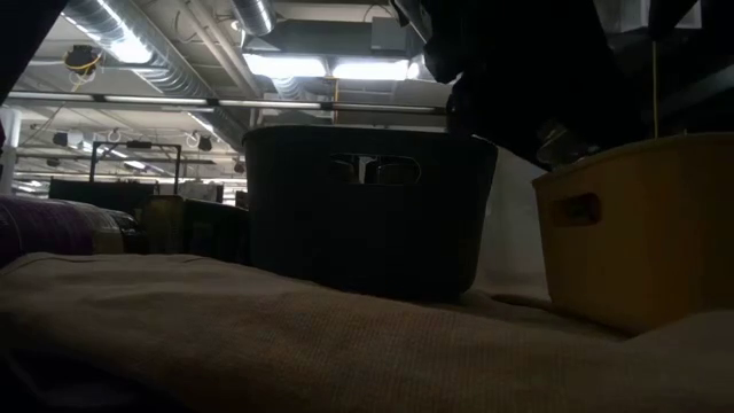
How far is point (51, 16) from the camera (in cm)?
35.0
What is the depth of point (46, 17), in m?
0.349
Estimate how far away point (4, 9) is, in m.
0.325
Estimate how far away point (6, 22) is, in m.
0.331
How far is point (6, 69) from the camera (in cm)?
35.4
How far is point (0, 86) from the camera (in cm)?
36.0
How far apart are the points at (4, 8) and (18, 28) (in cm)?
1.8
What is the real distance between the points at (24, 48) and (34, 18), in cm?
3.1
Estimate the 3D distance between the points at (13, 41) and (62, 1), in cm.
5.7
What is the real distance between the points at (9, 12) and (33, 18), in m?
0.017
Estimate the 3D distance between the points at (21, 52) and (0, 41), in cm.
1.6
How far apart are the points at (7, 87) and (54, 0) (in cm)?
9.9
